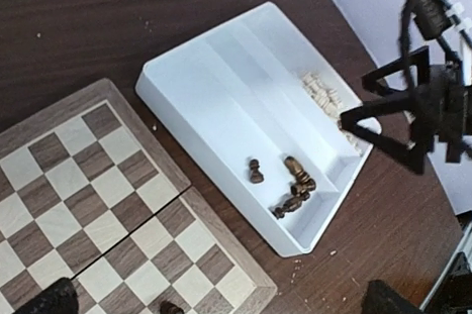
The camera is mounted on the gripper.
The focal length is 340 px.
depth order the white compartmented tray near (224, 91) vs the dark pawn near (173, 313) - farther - The white compartmented tray
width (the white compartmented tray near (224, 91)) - 26.8 cm
